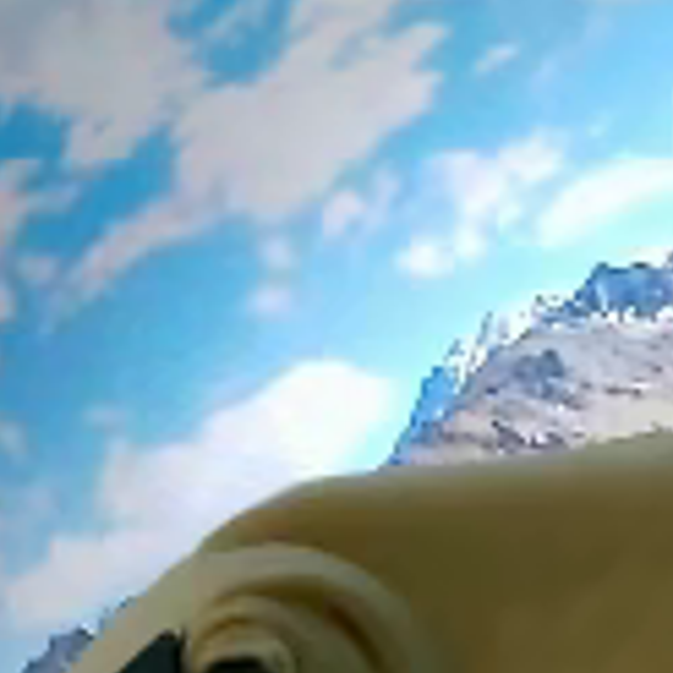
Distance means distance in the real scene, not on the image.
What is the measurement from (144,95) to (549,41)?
6.93 inches

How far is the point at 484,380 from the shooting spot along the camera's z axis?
40.7 centimetres

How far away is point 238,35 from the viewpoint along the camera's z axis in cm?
51.3

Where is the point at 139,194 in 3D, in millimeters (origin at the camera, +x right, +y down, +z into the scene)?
(-80, -58, 516)

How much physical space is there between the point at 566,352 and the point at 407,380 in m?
0.053

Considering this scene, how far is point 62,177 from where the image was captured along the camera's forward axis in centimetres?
54.4

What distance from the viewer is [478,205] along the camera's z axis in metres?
0.429

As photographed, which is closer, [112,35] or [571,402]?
[571,402]

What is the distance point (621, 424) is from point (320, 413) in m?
0.104

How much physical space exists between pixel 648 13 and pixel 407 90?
0.268 ft

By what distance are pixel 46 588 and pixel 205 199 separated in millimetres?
165

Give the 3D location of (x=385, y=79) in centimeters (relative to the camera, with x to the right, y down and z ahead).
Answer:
(1.6, -9.0, 46.7)

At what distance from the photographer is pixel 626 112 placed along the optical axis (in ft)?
1.354

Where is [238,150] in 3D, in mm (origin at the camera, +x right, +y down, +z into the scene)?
(-38, -71, 494)

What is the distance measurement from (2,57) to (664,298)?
1.138 feet

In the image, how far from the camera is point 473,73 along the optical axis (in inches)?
17.62

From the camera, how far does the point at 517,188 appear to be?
424 millimetres

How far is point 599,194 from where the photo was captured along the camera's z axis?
16.07 inches

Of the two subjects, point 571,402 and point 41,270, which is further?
point 41,270

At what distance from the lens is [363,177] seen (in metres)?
0.458
